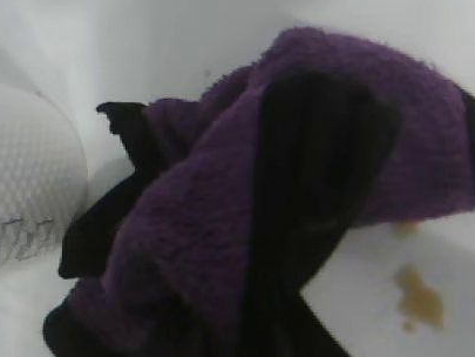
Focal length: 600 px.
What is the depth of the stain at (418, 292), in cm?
13.4
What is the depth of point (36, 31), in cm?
17.8
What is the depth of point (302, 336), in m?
0.09
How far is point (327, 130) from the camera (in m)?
0.11
